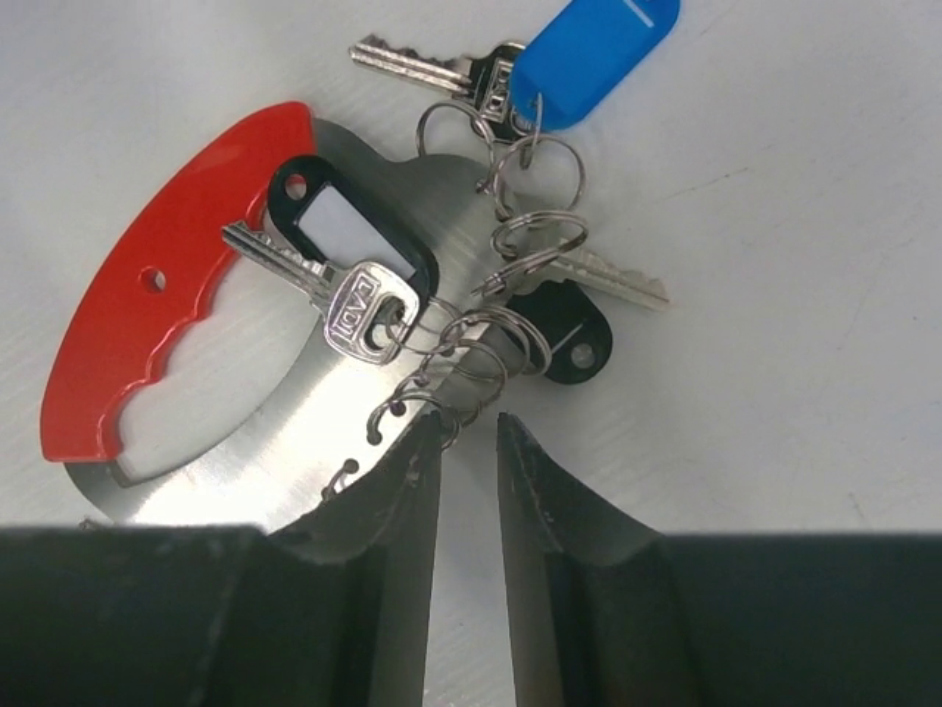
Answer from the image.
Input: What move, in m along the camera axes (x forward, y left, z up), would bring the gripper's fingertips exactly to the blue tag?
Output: (-0.005, -0.033, 0.098)
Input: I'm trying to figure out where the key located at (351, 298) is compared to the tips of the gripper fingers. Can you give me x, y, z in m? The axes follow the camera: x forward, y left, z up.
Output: (-0.005, 0.029, 0.033)
